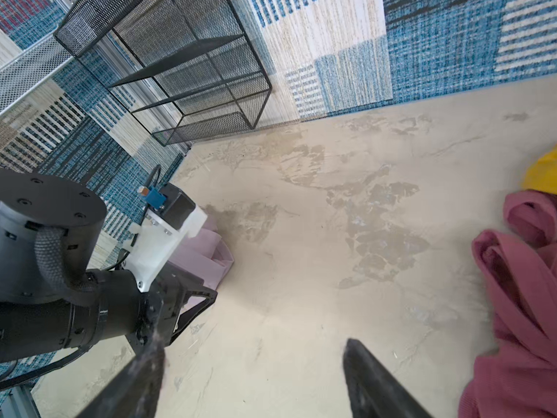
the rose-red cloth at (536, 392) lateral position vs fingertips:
right: 0.215 m
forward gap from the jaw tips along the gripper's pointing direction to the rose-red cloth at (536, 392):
0.046 m
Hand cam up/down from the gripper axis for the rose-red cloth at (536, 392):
down
